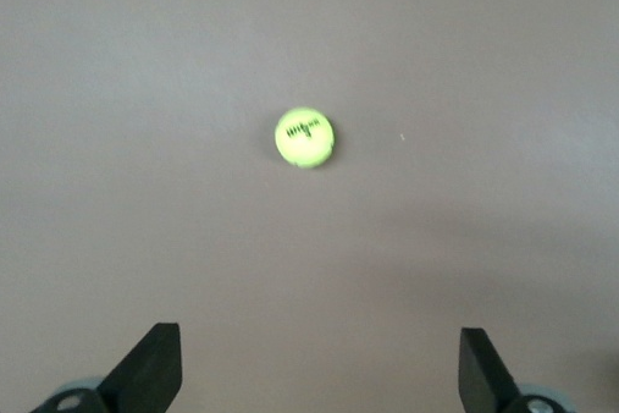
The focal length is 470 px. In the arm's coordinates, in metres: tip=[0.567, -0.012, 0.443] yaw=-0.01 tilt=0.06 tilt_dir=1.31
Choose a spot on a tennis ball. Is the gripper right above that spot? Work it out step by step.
Tennis ball: pixel (304, 132)
Going straight down, the gripper lands at: (338, 213)
Gap right in the image ≈ -0.035 m
Gap up in the image ≈ 0.101 m
Image right, in the arm's axes = (cos(yaw), sin(yaw)) = (cos(-0.01), sin(-0.01)) = (1.000, -0.010)
Image up, in the arm's axes = (-sin(yaw), cos(yaw)) = (0.010, 1.000)
Move = gap right · image right + gap up · image up = -0.035 · (1.000, -0.010) + 0.101 · (0.010, 1.000) = (-0.034, 0.101) m
Goal = tip + move = (0.567, -0.012) + (-0.034, 0.101) = (0.533, 0.089) m
Distance to move = √((-0.034)² + 0.101²) = 0.107 m
Lined up (within 0.02 m)? 0.107 ≥ 0.02, so no
